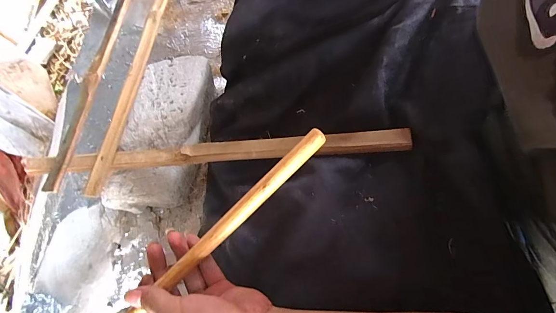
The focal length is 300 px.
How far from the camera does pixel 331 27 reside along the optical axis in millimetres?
374

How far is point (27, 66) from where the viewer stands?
94.7cm

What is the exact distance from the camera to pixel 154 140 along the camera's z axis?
430 mm

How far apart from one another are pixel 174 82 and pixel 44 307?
38.9cm

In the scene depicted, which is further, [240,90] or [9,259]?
[9,259]

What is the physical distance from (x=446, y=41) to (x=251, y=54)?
233 millimetres

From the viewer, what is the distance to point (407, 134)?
0.34 meters

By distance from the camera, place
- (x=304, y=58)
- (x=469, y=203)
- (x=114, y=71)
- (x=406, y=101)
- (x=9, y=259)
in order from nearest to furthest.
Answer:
(x=469, y=203) → (x=406, y=101) → (x=304, y=58) → (x=114, y=71) → (x=9, y=259)

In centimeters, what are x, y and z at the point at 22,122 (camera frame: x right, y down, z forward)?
(-77.5, -10.3, 91.9)

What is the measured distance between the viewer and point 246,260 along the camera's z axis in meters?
0.31

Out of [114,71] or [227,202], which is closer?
[227,202]

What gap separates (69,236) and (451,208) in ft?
1.79

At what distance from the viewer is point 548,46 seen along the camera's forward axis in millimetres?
238

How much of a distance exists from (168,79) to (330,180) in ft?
0.95

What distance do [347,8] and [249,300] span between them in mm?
340

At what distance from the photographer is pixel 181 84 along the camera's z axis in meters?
0.45

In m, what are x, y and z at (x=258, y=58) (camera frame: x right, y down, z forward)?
(-0.025, -0.130, 0.401)

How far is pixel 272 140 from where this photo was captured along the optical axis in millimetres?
375

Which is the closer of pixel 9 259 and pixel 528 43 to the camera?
pixel 528 43

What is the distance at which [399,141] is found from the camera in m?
0.34

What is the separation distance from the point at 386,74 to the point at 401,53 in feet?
0.09

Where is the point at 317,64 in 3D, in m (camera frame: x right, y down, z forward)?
(0.050, -0.116, 0.380)

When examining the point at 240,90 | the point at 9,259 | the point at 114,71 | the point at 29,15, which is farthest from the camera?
the point at 29,15
